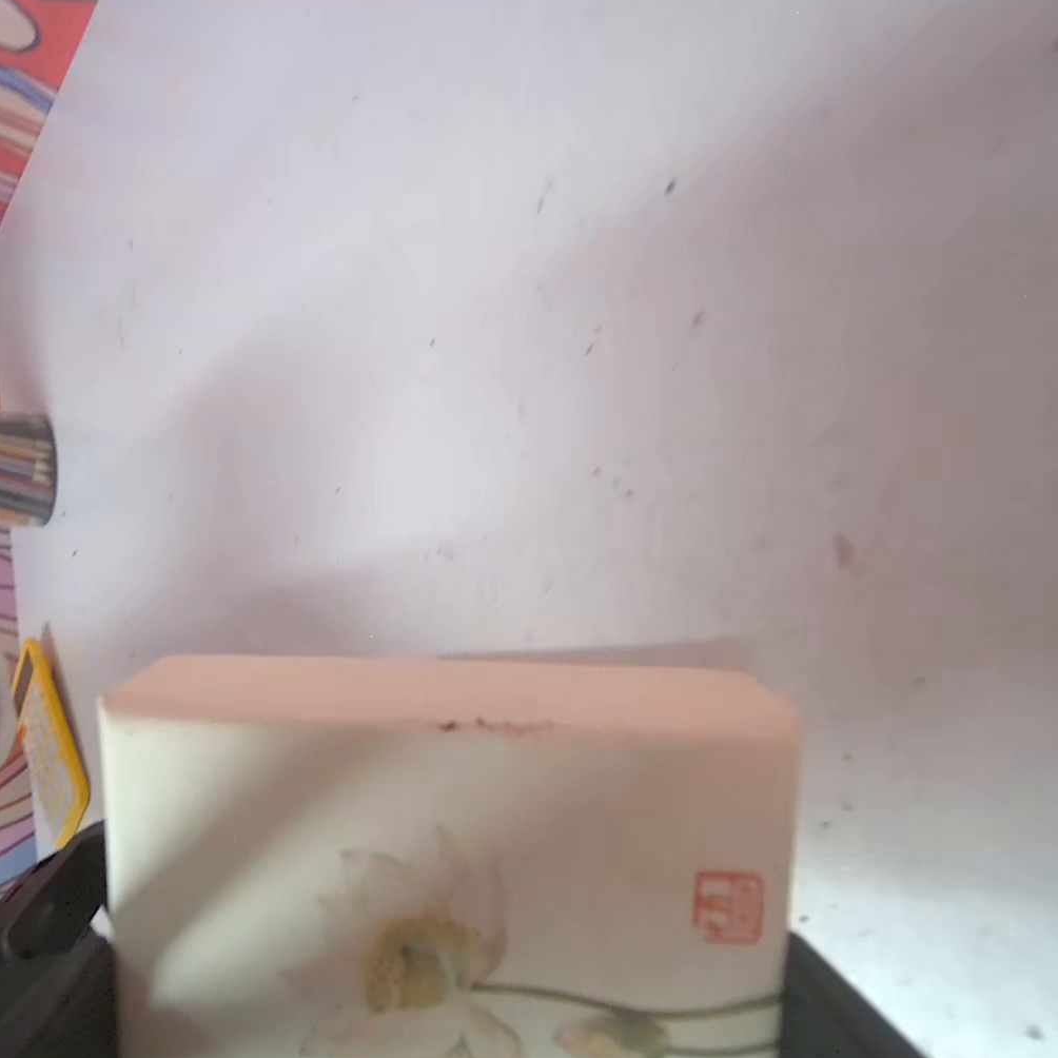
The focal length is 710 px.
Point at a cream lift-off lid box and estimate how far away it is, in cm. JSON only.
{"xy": [375, 896], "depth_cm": 8.4}
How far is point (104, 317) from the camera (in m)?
0.475
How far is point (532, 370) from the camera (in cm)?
21.6
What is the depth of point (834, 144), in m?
0.156
